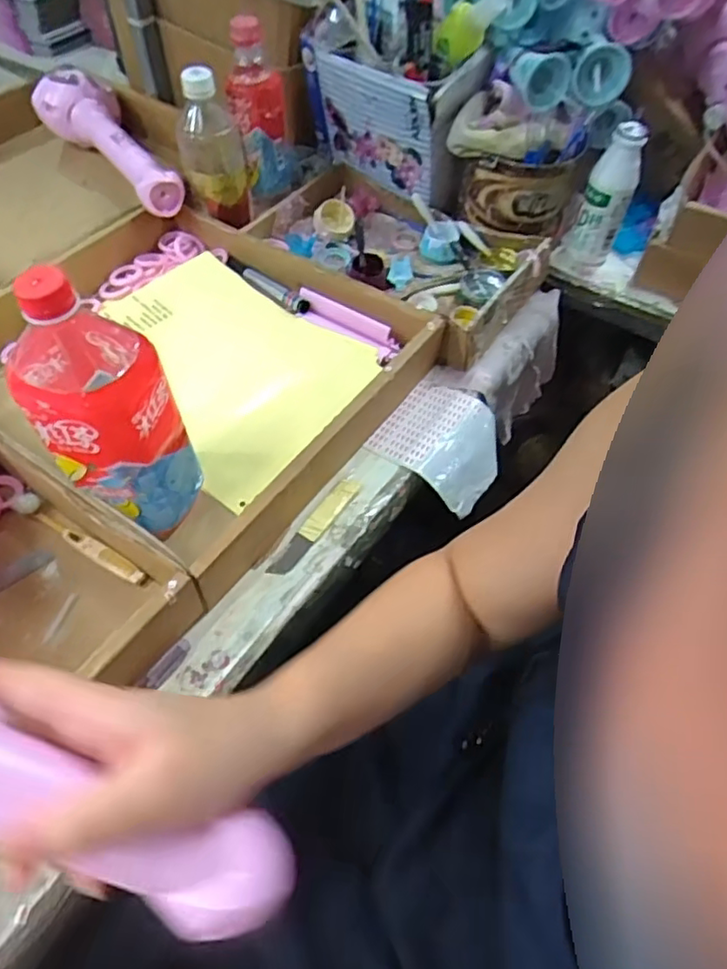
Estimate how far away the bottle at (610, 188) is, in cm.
71.6
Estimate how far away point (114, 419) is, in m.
0.40
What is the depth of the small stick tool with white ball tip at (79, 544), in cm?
50.6
